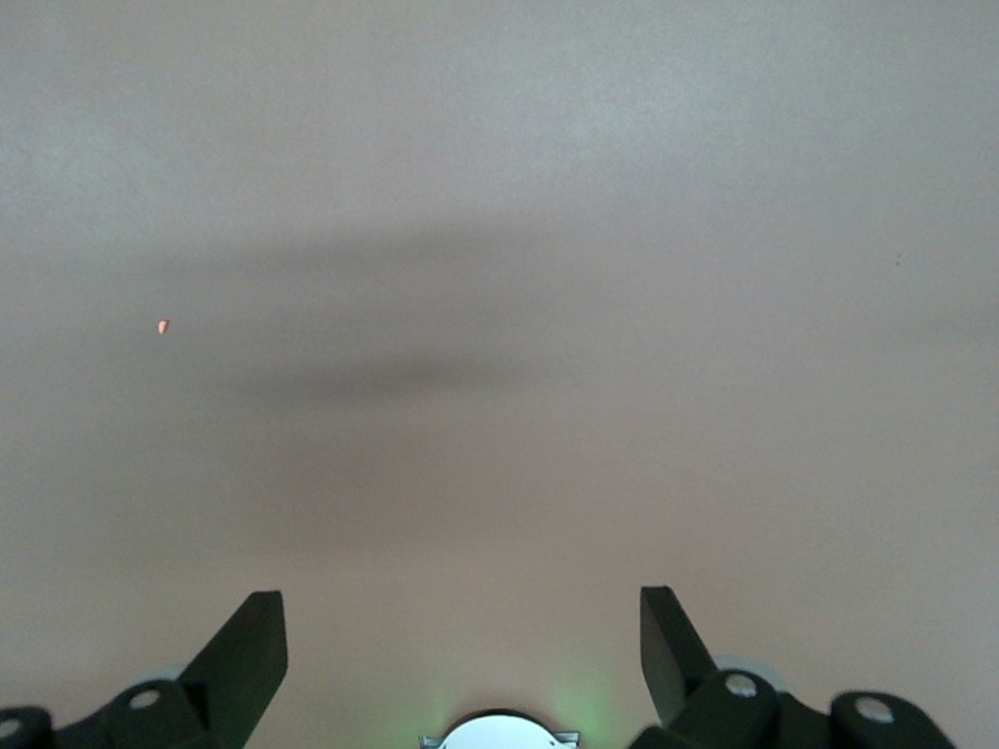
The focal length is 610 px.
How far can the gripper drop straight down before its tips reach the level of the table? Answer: The tips are 38.9 centimeters up.
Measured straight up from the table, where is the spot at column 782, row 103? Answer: Its height is 0.0 centimeters.
